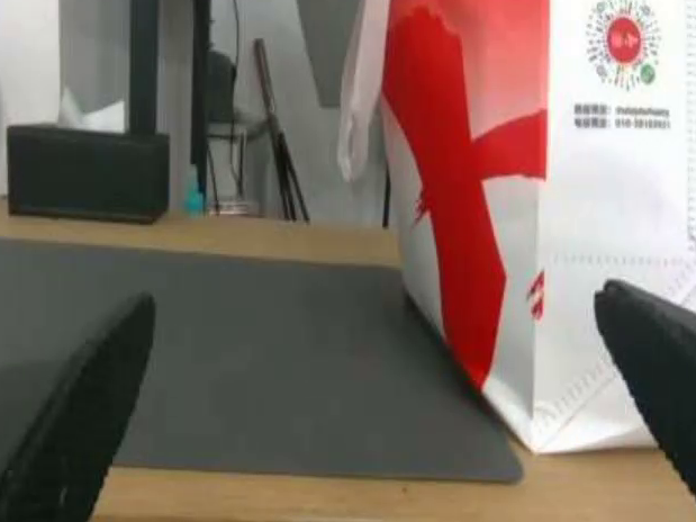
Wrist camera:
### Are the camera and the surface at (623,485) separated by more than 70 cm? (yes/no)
No

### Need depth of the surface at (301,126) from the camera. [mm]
Seen from the camera, the surface at (301,126) lies at a depth of 3058 mm.

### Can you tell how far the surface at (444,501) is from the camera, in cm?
In this image, the depth of the surface at (444,501) is roughly 28.0 cm.

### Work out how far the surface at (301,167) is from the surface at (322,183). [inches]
Measured point to point, the surface at (301,167) and the surface at (322,183) are 5.4 in apart.

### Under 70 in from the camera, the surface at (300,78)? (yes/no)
No

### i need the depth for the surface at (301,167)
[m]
From the viewpoint of this photo, the surface at (301,167) is 3.105 m away.

